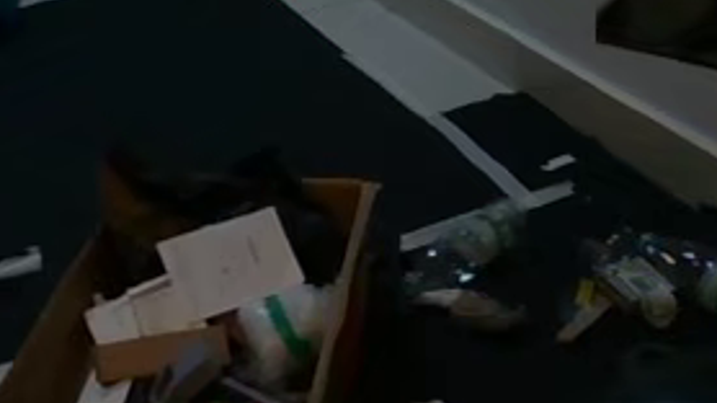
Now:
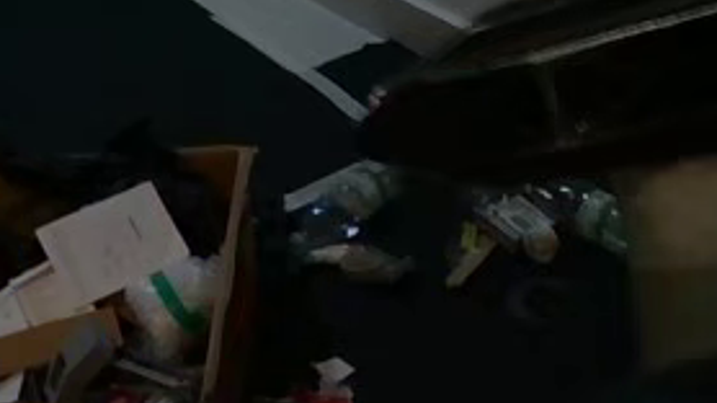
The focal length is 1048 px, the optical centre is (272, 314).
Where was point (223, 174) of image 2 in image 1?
[344, 207]
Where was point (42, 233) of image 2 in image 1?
[163, 248]
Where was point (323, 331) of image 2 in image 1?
[428, 373]
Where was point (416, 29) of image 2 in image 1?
[548, 83]
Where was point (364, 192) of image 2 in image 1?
[482, 238]
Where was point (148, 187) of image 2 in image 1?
[270, 212]
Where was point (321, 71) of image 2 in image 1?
[448, 116]
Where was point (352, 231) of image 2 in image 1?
[465, 276]
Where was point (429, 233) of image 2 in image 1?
[543, 286]
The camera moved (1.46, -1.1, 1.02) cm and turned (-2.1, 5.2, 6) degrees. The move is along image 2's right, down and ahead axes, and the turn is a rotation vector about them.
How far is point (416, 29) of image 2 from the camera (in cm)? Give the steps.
In image 1: (548, 83)
Lens distortion: small
Corrected for the turn = (548, 83) rotated by (2.1, -5.2, -6) degrees = (423, 25)
Disparity in x = 423 − 416 = 7 px, too small to triangulate
Depth ≈ 164.2 cm
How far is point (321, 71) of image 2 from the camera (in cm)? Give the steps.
In image 1: (448, 116)
Lens distortion: small
Corrected for the turn = (448, 116) rotated by (2.1, -5.2, -6) degrees = (329, 66)
Disparity in x = 329 − 321 = 8 px, too small to triangulate
Depth ≈ 167.2 cm
